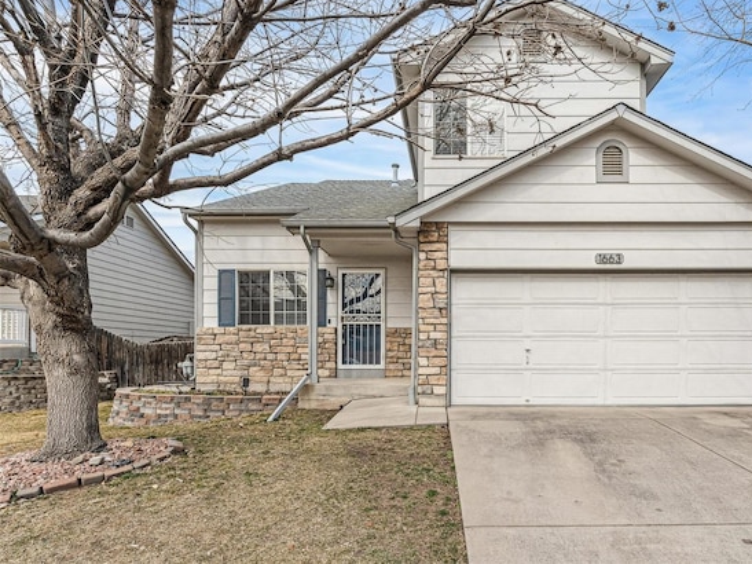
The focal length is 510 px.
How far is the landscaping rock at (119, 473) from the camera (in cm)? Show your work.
Endpoints: (104, 477), (133, 466)
Physical span ≈ 31.0 cm
Span in pixels = √((133 − 104)² + (477 − 466)²) = 31 px
Distance = focal length × physical span / span in pixels = 510 × 31.0 / 31 = 510.0 cm
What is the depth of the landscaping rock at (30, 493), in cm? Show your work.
Endpoints: (15, 496), (42, 490)
Physical span ≈ 24.6 cm
Span in pixels = √((42 − 15)² + (496 − 490)²) = 28 px
Distance = focal length × physical span / span in pixels = 510 × 24.6 / 28 = 448.1 cm
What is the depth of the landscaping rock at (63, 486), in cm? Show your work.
Endpoints: (42, 489), (79, 481)
Physical span ≈ 34.5 cm
Span in pixels = √((79 − 42)² + (489 − 481)²) = 38 px
Distance = focal length × physical span / span in pixels = 510 × 34.5 / 38 = 463.0 cm
